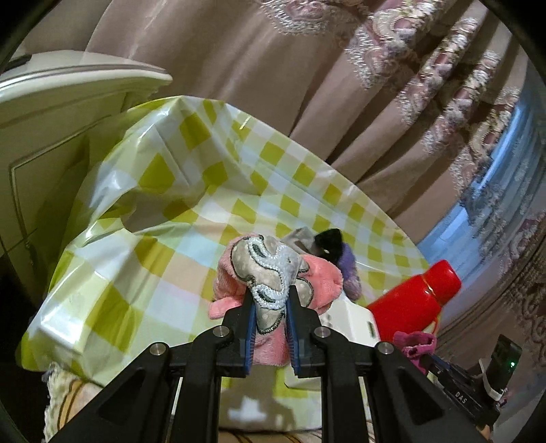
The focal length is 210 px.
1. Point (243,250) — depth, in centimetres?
11.9 cm
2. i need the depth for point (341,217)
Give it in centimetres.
64.8 cm
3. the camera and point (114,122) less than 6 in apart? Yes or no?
No
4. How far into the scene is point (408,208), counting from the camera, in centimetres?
69.0 cm
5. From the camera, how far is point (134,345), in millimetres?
155 mm
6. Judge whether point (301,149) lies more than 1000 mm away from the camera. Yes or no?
No
